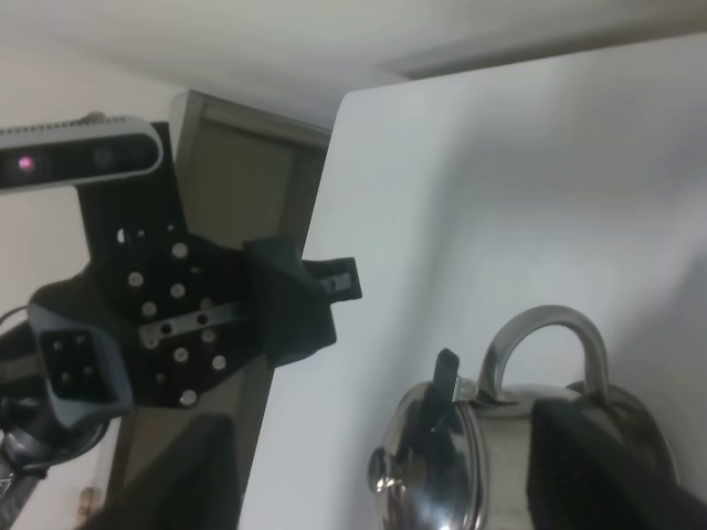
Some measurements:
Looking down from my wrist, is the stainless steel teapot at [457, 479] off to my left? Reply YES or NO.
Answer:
NO
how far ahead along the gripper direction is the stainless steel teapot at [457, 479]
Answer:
approximately 8.9 centimetres
